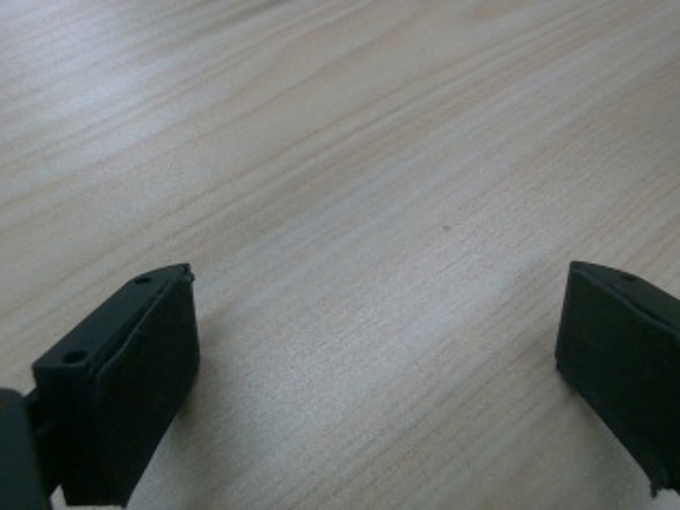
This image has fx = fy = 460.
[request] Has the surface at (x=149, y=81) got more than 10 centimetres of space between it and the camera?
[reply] Yes.
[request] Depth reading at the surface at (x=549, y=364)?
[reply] 10.3 centimetres.
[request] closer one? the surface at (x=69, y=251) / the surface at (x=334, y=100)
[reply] The surface at (x=69, y=251).
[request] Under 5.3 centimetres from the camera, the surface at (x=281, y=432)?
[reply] No.
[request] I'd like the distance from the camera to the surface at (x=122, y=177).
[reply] 12.9 centimetres.
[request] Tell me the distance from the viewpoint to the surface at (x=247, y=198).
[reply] 12.5 centimetres.
